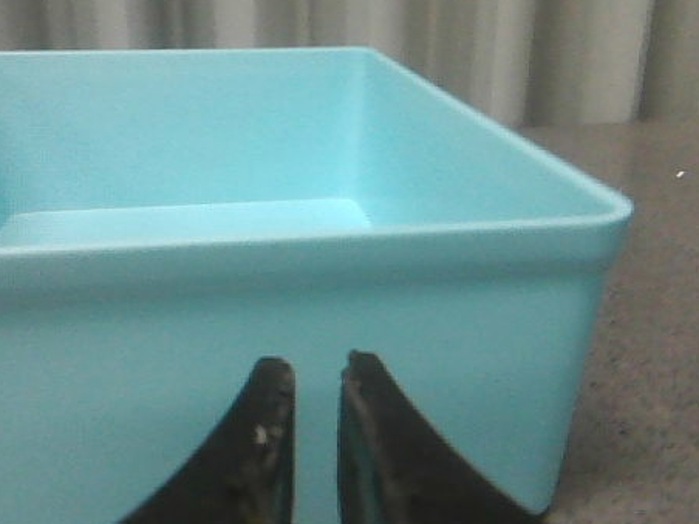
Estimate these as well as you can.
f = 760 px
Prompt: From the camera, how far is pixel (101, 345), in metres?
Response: 0.180

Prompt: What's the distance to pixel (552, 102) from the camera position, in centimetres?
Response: 75.5

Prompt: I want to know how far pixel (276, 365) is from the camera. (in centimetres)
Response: 10.9

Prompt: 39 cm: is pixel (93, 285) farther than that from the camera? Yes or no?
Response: no

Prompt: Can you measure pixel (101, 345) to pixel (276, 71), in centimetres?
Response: 31.1

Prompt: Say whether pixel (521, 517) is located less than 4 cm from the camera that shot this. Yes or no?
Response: no

